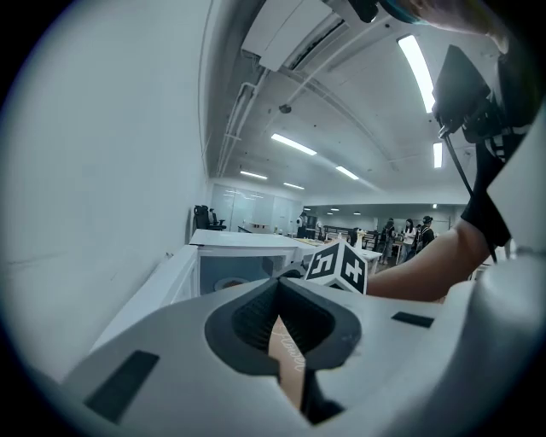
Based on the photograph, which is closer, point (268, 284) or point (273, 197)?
point (268, 284)

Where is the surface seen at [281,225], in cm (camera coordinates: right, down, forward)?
(29.7, 39.1, 543.9)

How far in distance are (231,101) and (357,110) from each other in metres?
2.575

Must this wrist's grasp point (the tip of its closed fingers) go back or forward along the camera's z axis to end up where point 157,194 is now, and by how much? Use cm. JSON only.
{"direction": "forward", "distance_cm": 55.2}

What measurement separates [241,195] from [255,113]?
121.95 inches

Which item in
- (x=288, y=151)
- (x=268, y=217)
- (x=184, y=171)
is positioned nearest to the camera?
(x=184, y=171)

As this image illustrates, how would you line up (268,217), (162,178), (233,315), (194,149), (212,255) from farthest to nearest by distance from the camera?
(268,217), (194,149), (162,178), (212,255), (233,315)

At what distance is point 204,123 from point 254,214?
3909mm

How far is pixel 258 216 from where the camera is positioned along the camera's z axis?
523.6 centimetres

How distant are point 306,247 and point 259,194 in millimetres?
4961

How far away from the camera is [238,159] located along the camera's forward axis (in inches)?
197.66

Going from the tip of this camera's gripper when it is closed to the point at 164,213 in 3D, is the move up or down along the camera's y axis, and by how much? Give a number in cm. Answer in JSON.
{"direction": "up", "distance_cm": 7.5}

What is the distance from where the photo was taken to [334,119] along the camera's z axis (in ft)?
7.963

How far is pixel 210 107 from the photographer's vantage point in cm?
154.1

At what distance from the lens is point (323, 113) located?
233.7cm

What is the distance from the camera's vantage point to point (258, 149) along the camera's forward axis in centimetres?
444.3

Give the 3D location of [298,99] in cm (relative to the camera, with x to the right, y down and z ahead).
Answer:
(47.1, -238.6, 206.5)

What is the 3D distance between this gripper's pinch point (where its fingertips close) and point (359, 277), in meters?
0.111

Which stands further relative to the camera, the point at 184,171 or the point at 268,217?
the point at 268,217

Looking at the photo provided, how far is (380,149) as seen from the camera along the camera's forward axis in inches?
106.43

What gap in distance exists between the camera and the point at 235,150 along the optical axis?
464.3 centimetres

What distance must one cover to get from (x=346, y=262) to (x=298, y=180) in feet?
19.165

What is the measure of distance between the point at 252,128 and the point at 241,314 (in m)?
4.138

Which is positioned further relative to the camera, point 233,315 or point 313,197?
point 313,197

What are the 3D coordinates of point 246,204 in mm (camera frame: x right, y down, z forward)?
(-1169, -494, 5136)

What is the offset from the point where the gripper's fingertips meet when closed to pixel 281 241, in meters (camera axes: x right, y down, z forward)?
(0.017, 0.049, 0.404)

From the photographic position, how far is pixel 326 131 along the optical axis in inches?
115.66
